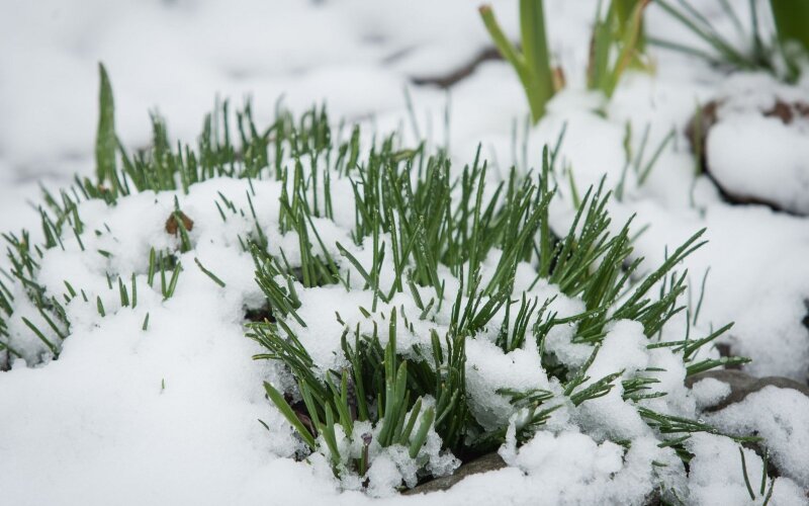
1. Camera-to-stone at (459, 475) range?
~416 mm
